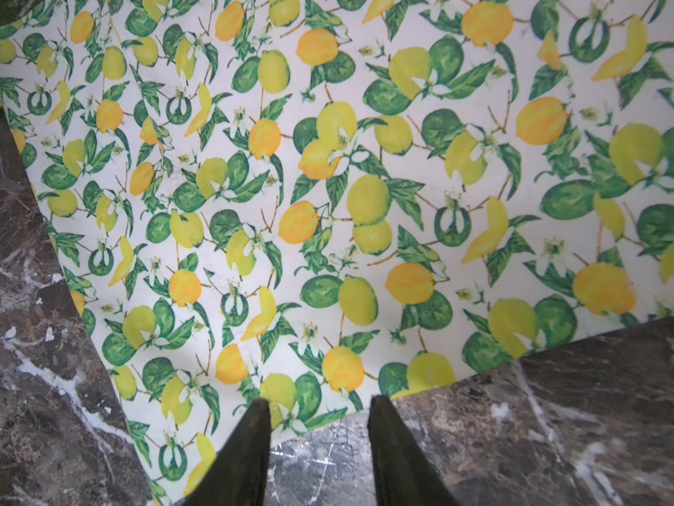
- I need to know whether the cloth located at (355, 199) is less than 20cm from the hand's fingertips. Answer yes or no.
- yes
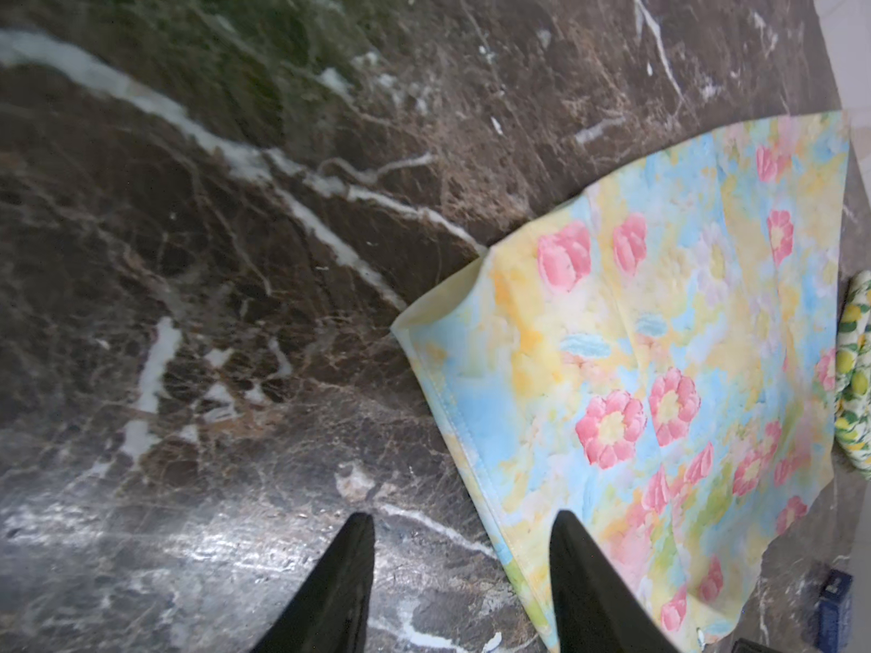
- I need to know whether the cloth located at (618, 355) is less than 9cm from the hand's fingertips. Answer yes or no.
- no
